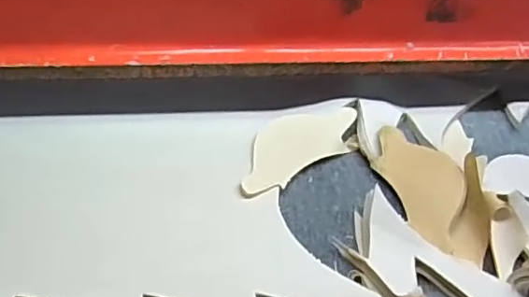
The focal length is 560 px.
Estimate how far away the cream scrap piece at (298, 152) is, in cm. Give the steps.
Opposite edges: (241, 184), (356, 118)
Physical size ≈ 14.9 cm
Size in pixels = √((356 − 241)² + (184 − 118)²) = 133 px
Depth = focal length × physical size ÷ size in pixels = 560 × 14.9 ÷ 133 = 62.7 cm
